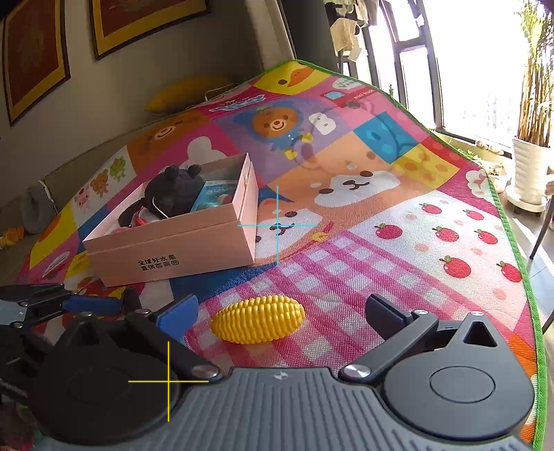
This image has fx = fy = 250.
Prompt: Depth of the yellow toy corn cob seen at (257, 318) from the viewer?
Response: 16 centimeters

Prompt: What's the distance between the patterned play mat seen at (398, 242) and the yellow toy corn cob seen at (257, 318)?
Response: 16 centimeters

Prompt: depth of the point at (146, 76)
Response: 105 centimeters

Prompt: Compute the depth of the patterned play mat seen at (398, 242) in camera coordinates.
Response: 24 centimeters

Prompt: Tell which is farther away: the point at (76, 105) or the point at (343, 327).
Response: the point at (76, 105)

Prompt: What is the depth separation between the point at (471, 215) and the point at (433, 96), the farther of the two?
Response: 174 centimeters

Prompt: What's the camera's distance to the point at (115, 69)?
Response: 99 centimeters

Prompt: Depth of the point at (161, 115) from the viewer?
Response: 99 centimeters

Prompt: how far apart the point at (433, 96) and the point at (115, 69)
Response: 271 centimeters

